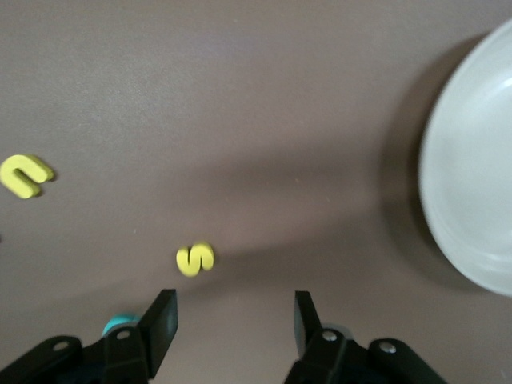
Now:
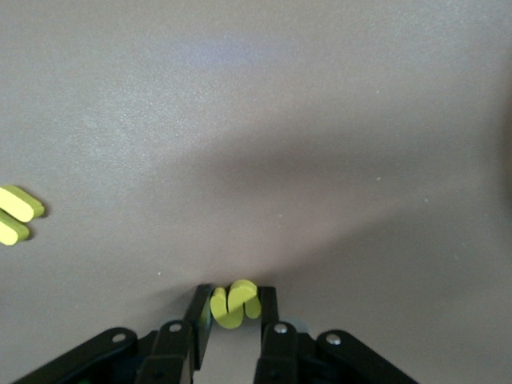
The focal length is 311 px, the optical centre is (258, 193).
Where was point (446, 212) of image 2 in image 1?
[342, 209]
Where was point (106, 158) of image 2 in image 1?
[105, 144]
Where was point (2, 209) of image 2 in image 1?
[22, 172]
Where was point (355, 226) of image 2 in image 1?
[279, 211]
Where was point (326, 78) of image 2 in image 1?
[268, 107]
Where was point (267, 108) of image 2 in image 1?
[226, 123]
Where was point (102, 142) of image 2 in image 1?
[103, 131]
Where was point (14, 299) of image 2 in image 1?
[21, 240]
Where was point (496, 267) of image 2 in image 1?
[372, 250]
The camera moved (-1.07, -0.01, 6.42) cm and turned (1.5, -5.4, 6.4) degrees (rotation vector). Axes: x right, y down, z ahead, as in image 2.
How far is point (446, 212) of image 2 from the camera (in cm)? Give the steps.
In image 1: (342, 209)
Lens distortion: small
Corrected for the turn = (342, 209) rotated by (-1.5, 5.4, -6.4) degrees = (376, 206)
Shift in x = 376 - 446 = -70 px
Pixels from centre = 376 - 258 = 118 px
Depth = (focal length * move right - pixels from centre * move ahead) / shift = (311 * (-1.07) - 118 * 6.42) / (-70) = (-332.77 - 757.56) / (-70) = -1090.33 / (-70) = 15.6 cm
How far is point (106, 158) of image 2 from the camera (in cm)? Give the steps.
In image 1: (105, 144)
Lens distortion: small
Corrected for the turn = (105, 144) rotated by (-1.5, 5.4, -6.4) degrees = (136, 169)
Shift in x = 136 - 106 = 30 px
Pixels from centre = 136 - 258 = -122 px
Depth = (focal length * move right - pixels from centre * move ahead) / shift = (311 * (-1.07) - (-122) * 6.42) / 30 = (-332.77 - (-783.24)) / 30 = 450.47 / 30 = 15.0 cm
